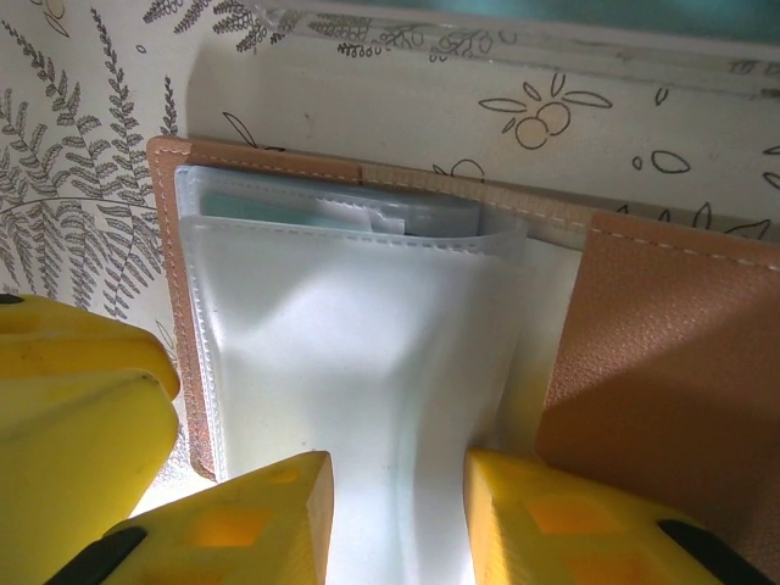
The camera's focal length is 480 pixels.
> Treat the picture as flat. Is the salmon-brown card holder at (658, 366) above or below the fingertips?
above
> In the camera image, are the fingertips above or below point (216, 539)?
above
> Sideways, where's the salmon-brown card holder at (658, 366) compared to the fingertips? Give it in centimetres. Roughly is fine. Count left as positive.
-4
